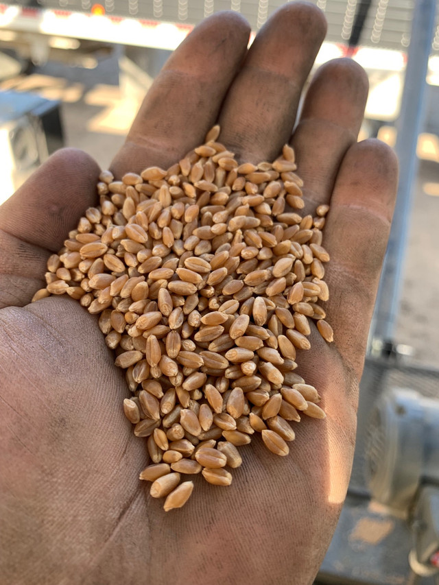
is the pile of wheat grain over 16 centimetres wide
no
